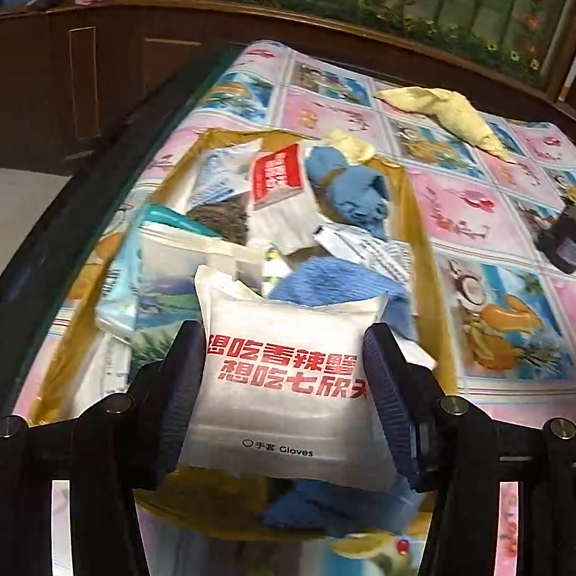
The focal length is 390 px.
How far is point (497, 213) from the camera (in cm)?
39.3
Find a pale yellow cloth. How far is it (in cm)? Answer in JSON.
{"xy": [452, 109], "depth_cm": 52.2}
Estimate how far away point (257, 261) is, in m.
0.20
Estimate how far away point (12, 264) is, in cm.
22.9
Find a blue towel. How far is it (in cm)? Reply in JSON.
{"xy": [358, 191], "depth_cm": 24.6}
